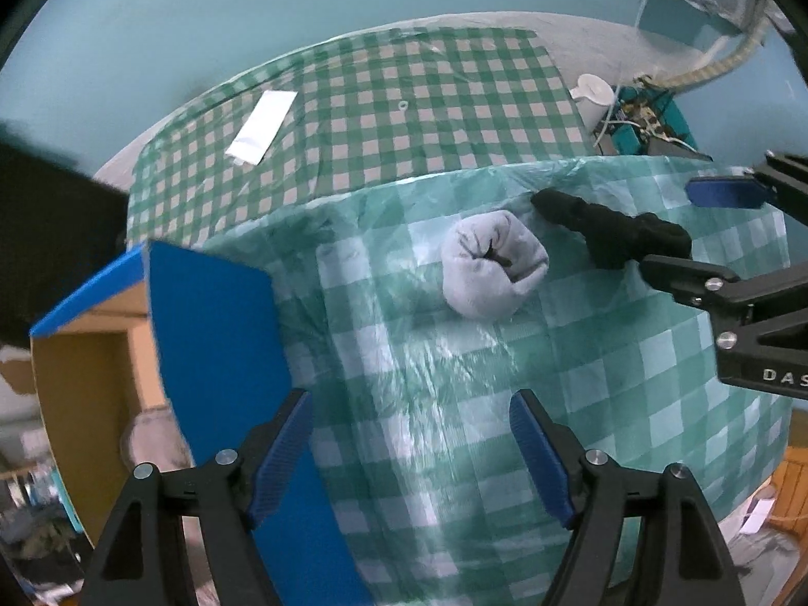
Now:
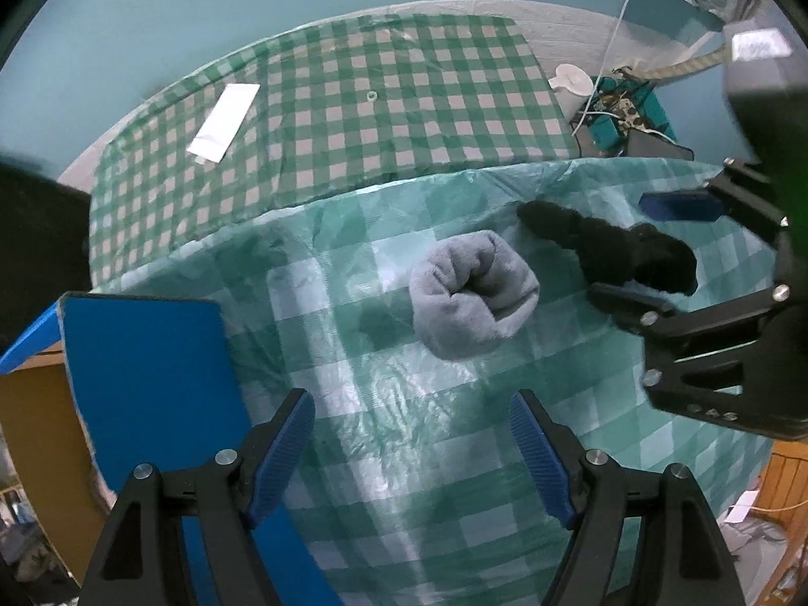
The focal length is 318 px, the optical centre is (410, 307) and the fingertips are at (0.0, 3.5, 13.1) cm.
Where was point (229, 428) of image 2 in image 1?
[273, 385]
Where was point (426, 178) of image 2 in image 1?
[454, 172]
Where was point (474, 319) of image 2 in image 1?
[492, 278]
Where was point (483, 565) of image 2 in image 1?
[498, 535]
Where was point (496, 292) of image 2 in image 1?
[512, 260]
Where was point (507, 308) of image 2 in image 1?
[521, 274]
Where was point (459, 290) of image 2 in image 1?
[480, 256]
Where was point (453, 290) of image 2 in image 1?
[475, 256]
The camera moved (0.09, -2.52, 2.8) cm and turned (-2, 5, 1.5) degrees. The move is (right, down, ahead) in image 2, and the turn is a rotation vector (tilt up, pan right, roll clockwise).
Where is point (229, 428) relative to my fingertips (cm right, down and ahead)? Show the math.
Match in image 1: (273, 385)
Lens distortion: too large to triangulate
Estimated depth ≈ 14.5 cm
Right of the camera ≈ -9.9 cm
Down from the camera ≈ 6.6 cm
Offset = (right, down, depth) − fingertips = (-9.9, 6.6, 14.5) − (0.0, 3.5, 13.1) = (-9.9, 3.1, 1.4) cm
Is that point where the fingertips would close? no
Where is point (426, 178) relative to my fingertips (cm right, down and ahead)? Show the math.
Match in image 1: (454, 172)
Lens distortion: too large to triangulate
Estimated depth ≈ 17.5 cm
Right of the camera ≈ 1.0 cm
Down from the camera ≈ -7.6 cm
Offset = (right, down, depth) − fingertips = (1.0, -7.6, 17.5) − (0.0, 3.5, 13.1) = (1.0, -11.1, 4.4) cm
Is that point where the fingertips would close? no
